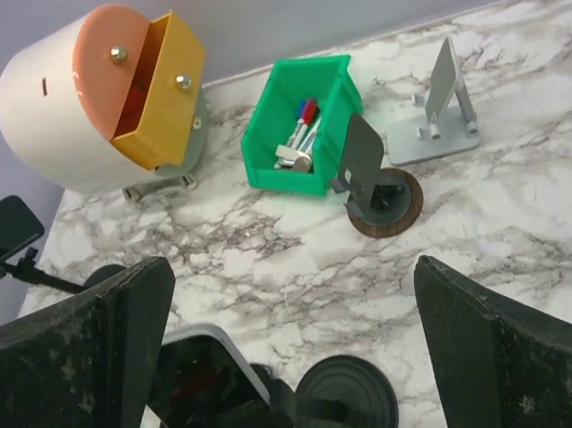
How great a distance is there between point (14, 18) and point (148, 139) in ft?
1.335

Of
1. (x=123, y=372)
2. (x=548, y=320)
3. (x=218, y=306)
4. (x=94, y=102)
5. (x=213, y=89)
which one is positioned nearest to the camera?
(x=548, y=320)

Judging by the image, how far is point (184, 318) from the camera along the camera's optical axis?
587 millimetres

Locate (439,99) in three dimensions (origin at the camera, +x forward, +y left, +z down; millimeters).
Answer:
(443, -164, -122)

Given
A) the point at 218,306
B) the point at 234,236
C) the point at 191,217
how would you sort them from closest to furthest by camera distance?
the point at 218,306, the point at 234,236, the point at 191,217

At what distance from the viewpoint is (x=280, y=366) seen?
490 mm

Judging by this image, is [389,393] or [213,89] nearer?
[389,393]

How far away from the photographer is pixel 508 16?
548mm

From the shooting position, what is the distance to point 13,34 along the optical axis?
2.450 ft

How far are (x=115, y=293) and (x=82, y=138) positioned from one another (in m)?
0.492

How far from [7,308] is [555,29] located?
98.6cm

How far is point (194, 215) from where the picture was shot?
66.3 cm

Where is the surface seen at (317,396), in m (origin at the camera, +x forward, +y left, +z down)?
(0.444, -0.033, 0.192)

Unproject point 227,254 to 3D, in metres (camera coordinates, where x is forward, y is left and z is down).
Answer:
(0.599, 0.081, 0.057)

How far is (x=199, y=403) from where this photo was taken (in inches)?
9.76

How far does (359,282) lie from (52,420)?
42.8 cm

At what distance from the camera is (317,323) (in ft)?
1.613

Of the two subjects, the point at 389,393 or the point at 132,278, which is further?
the point at 389,393

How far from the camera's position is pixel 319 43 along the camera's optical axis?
687mm

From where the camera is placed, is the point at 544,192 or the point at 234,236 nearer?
the point at 544,192

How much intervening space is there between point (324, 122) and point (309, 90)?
0.132 meters

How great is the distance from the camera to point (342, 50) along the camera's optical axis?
67.2cm

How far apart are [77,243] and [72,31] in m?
0.384
